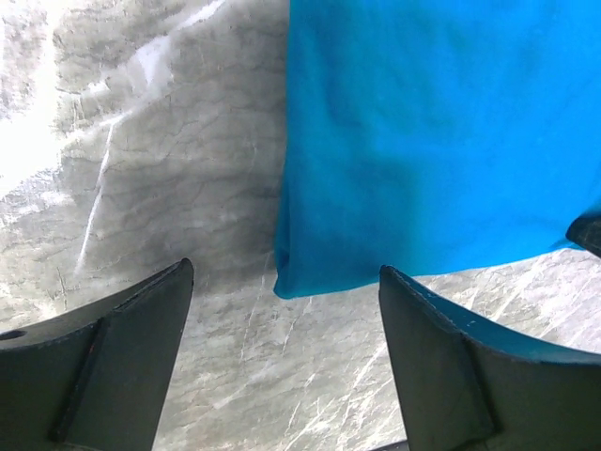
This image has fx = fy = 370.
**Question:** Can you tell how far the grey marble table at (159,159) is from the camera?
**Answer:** 5.1 inches.

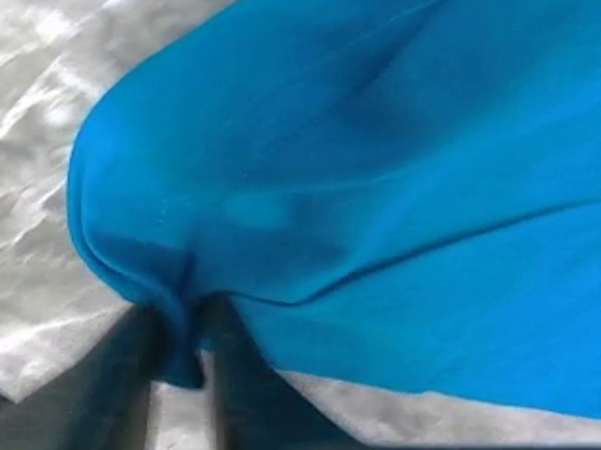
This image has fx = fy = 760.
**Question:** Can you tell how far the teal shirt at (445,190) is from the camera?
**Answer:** 5.2 inches.

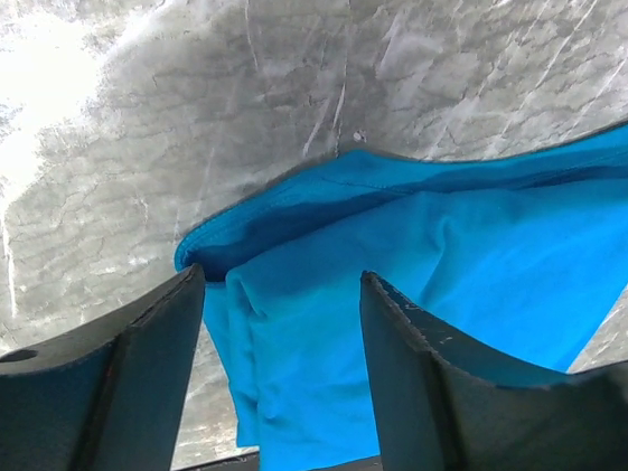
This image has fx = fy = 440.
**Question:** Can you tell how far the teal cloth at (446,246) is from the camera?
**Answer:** 7.5 inches.

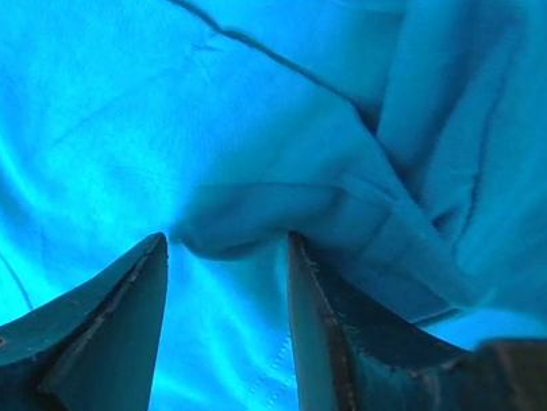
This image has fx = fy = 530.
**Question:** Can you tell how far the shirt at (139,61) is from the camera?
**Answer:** 5.1 inches.

